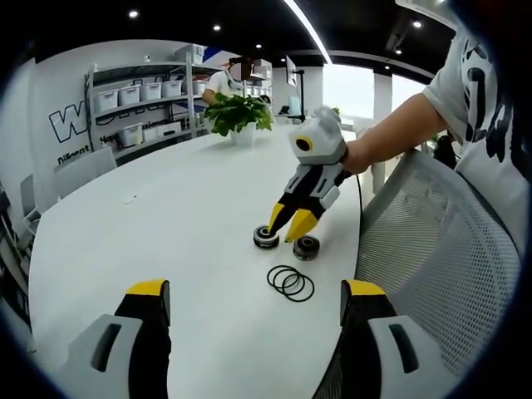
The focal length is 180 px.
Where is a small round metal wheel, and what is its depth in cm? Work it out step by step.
Position in the image: (264, 240)
Opposite edges: (253, 237), (278, 237)
Size in pixels = 278 - 253 = 25 px
True size ~ 4.0 cm
Distance = focal length * true size / size in pixels = 180 * 4.0 / 25 = 28.8 cm
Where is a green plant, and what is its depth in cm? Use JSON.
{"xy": [231, 114], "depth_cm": 79.4}
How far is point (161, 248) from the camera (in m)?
0.28
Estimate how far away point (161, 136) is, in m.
2.03
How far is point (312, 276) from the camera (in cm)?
22.9
